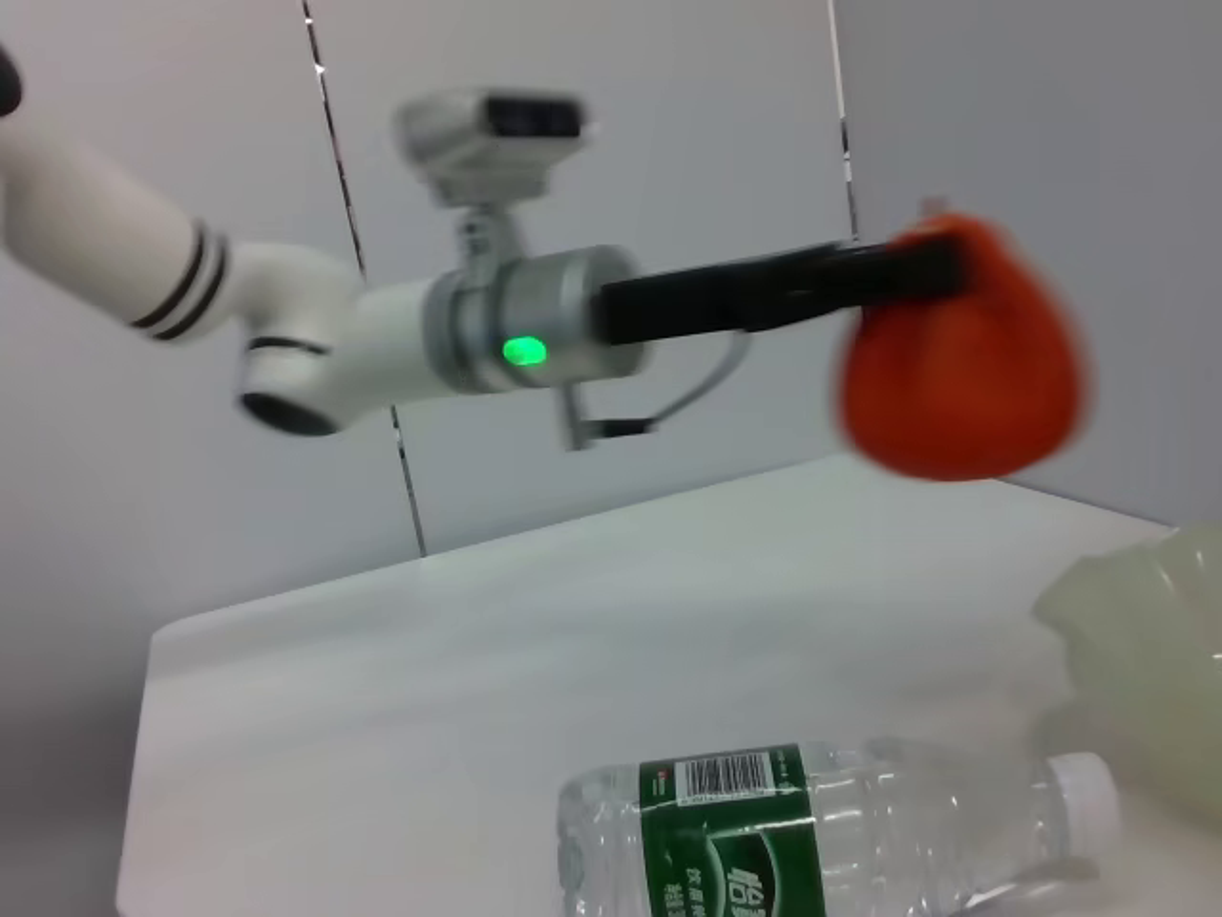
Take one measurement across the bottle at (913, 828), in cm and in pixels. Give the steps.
Actual size ≈ 17.4 cm
Opposite edges: (558, 828), (1119, 828)
Size in the image = 1119 - 558 = 561 px
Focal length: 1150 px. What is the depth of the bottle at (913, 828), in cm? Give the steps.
Distance from the camera = focal length * actual size / size in the image = 1150 * 17.4 / 561 = 35.7 cm
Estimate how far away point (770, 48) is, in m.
0.885
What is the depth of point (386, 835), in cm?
47.7
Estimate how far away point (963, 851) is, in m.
0.359
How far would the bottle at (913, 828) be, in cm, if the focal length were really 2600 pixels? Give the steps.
Distance from the camera = focal length * actual size / size in the image = 2600 * 17.4 / 561 = 80.6 cm
